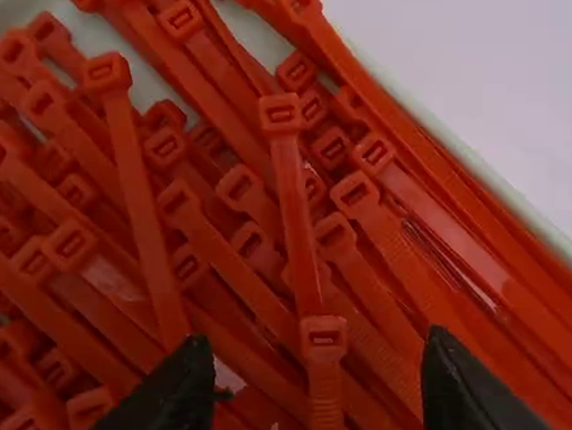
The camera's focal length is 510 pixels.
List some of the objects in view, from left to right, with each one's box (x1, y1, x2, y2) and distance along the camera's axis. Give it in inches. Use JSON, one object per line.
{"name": "red cable tie", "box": [19, 82, 124, 209], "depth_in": 4.4}
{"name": "red cable tie", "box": [34, 347, 84, 395], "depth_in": 4.2}
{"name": "red cable tie", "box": [40, 219, 158, 341], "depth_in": 4.0}
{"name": "red cable tie", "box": [84, 53, 190, 354], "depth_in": 4.4}
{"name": "red cable tie", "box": [158, 179, 298, 352], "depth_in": 4.4}
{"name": "red cable tie", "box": [259, 93, 325, 317], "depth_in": 4.2}
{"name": "red cable tie", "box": [314, 212, 423, 364], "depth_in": 4.4}

